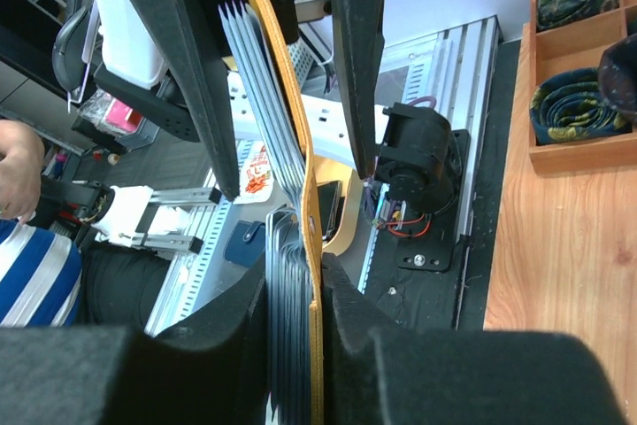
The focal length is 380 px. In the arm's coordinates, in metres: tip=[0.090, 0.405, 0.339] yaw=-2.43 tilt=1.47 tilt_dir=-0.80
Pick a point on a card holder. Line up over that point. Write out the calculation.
Card holder: pixel (305, 190)
Spot straight below the gripper: (481, 382)
Offset right in the image ≈ 0.029 m, after correcting for the viewing angle (in raw pixels, the point is left of the landing spot)
Offset up in the image ≈ -0.002 m
Image right, in the arm's axes = (cos(yaw), sin(yaw)) = (cos(-2.43), sin(-2.43)) = (-0.757, -0.653)
Image up, in the arm's axes = (-sin(yaw), cos(yaw)) = (0.653, -0.757)
Move = offset right × image right + offset up × image up = 0.029 × (-0.757, -0.653) + (-0.002) × (0.653, -0.757) = (-0.023, -0.017) m
Goal = tip + move = (0.090, 0.405) + (-0.023, -0.017) = (0.067, 0.388) m
Length of the move = √((-0.023)² + (-0.017)²) = 0.029 m
Already lined up (within 0.02 m)? 0.029 ≥ 0.02, so no
